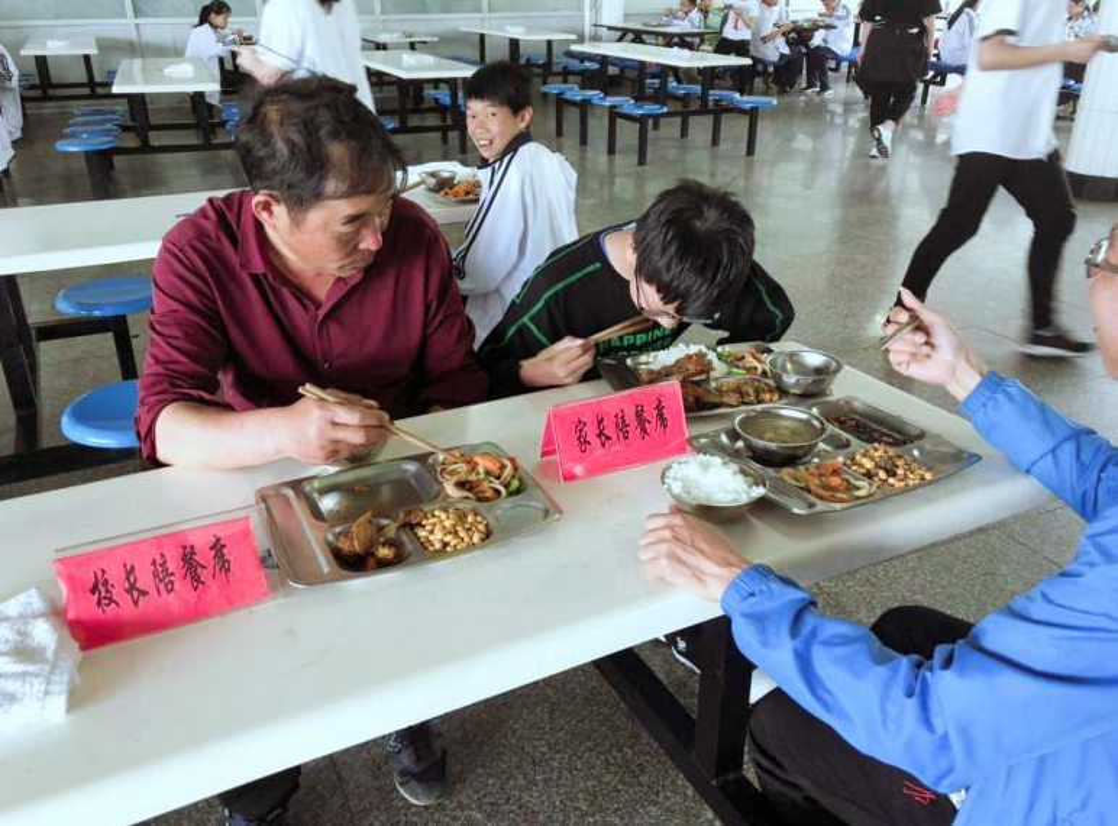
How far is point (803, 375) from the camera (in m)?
1.500
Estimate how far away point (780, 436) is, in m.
1.314
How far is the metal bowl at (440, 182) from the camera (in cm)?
299.4
